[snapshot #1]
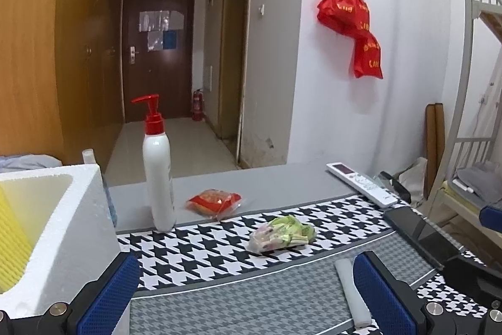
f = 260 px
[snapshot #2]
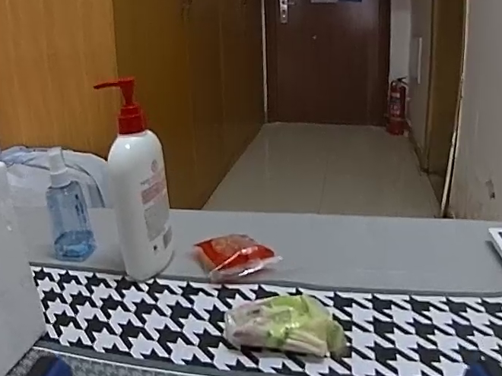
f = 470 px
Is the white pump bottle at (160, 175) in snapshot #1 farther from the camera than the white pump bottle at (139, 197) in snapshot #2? no
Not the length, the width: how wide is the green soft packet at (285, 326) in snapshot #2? approximately 4.7cm
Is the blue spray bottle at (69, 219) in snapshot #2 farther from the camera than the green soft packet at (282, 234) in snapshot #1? yes
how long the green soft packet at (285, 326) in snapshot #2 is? approximately 9.2cm
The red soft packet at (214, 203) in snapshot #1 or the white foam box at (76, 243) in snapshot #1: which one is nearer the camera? the white foam box
